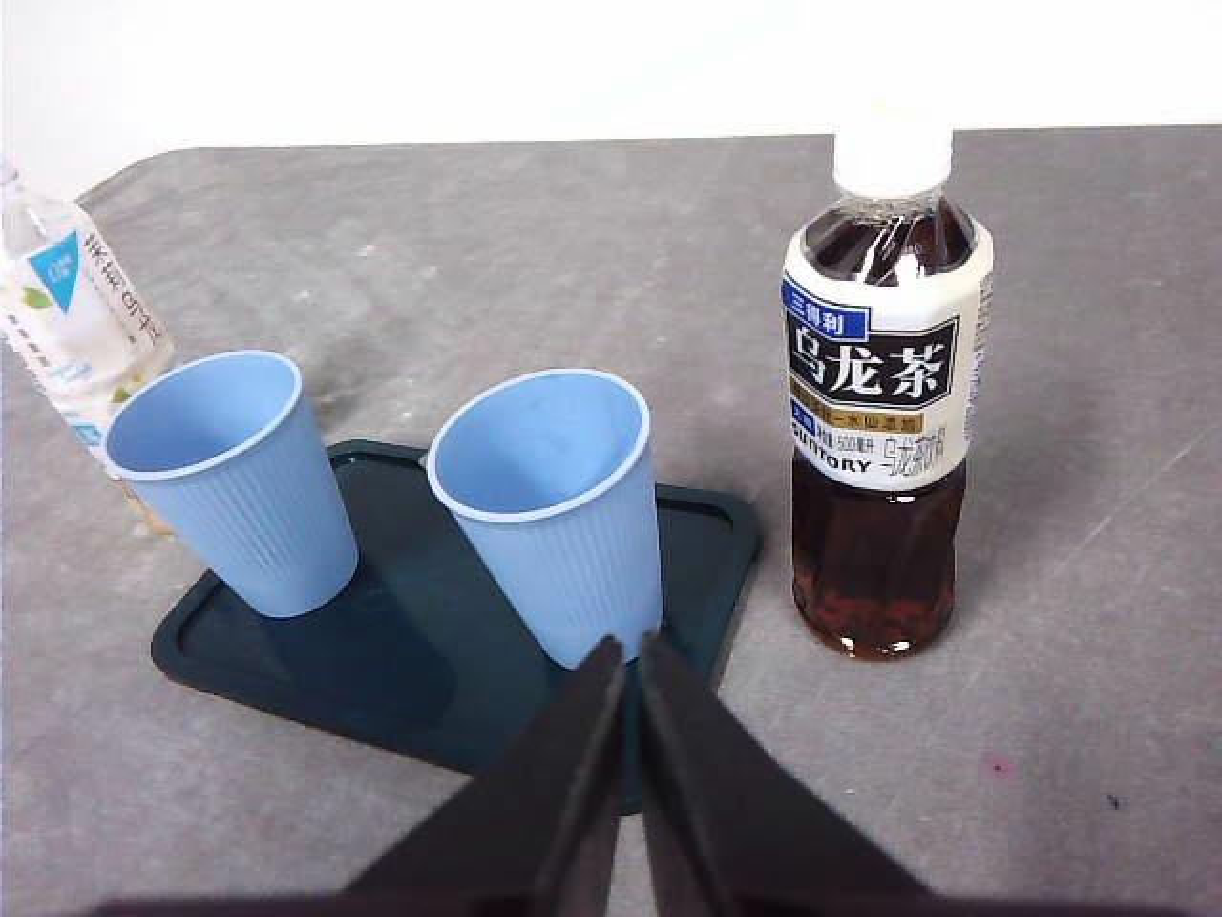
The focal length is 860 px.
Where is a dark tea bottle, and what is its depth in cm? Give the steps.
Location: (886, 402)
Endpoints: (786, 377), (972, 399)
Apparent size = √((972 - 786)² + (399 - 377)²) = 187 px
True size ≈ 5.4 cm
Distance from the camera = focal length × true size / apparent size = 860 × 5.4 / 187 = 24.8 cm
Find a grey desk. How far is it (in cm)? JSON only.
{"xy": [1068, 631], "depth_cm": 33.6}
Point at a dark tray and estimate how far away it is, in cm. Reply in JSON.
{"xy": [270, 658], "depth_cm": 39.4}
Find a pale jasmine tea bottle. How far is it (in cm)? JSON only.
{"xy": [71, 304], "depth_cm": 40.1}
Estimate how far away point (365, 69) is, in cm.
78.1
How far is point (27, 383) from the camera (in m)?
0.632
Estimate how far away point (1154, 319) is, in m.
0.457
